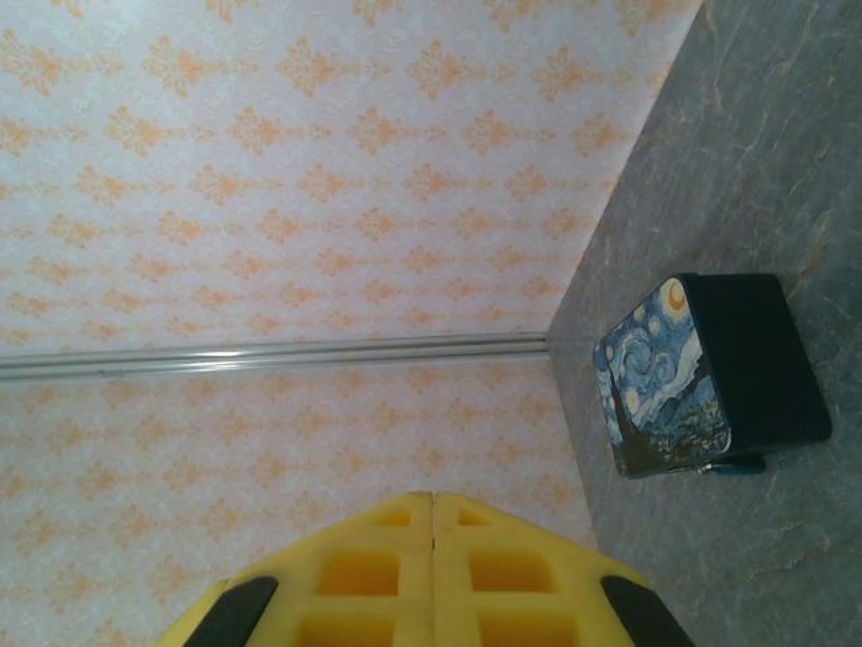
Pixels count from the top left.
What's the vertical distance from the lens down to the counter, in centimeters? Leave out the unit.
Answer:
29.5
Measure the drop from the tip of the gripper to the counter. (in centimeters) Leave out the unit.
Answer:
28.4
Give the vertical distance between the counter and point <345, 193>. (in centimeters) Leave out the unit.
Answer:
31.9
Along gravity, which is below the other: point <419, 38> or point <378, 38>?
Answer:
point <419, 38>
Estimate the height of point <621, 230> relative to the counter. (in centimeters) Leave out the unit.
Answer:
0.0
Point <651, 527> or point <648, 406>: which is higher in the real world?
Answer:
point <648, 406>
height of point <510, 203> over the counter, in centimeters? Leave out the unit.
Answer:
11.2
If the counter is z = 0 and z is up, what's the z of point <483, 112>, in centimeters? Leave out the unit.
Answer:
16.7
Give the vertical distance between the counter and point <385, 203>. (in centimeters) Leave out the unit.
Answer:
27.0
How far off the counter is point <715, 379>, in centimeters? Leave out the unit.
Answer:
7.4
